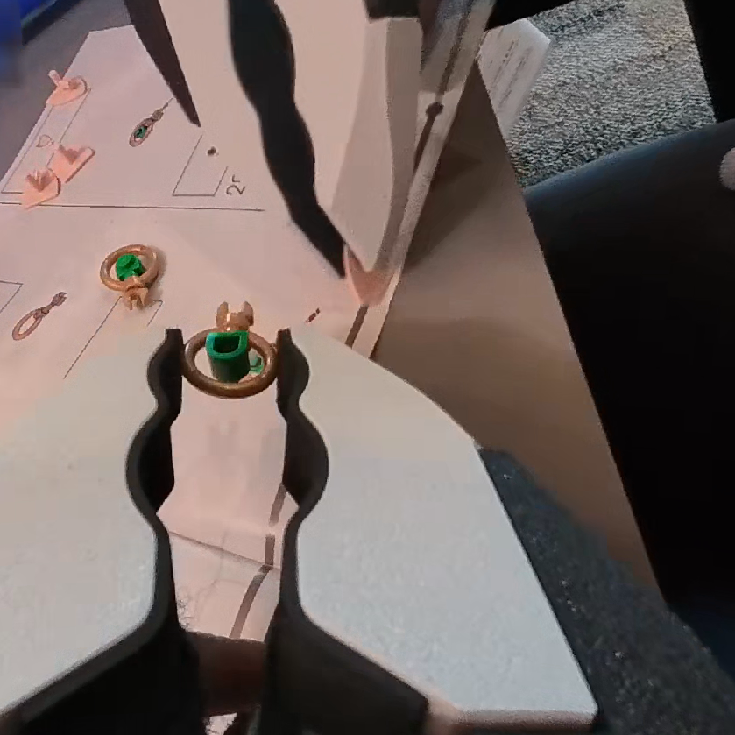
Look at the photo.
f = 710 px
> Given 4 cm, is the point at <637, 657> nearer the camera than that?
no
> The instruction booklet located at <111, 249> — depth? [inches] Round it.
approximately 9 in
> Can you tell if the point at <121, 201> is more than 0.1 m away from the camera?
yes
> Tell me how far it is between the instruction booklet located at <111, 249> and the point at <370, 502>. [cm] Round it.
approximately 17 cm
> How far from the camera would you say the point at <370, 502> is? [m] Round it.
approximately 0.09 m
